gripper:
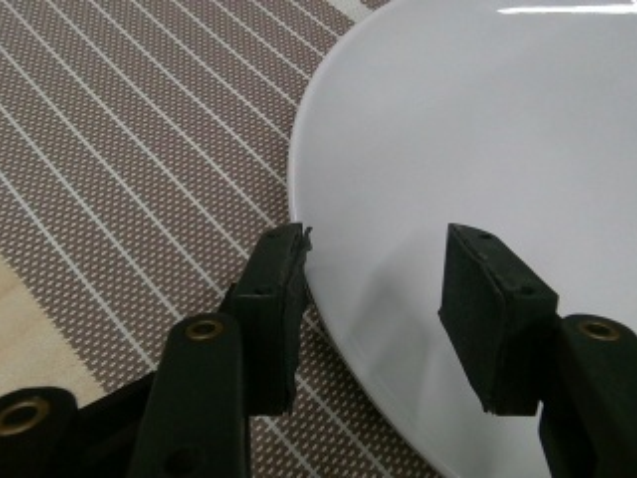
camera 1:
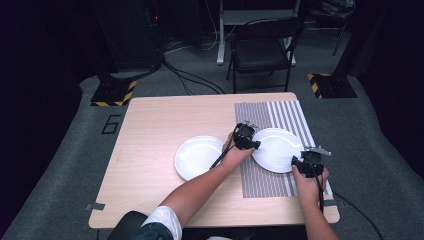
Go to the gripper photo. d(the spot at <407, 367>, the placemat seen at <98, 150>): 0.12 metres
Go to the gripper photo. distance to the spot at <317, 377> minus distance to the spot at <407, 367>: 0.02 metres
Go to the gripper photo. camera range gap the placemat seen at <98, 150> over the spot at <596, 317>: 0.08 metres
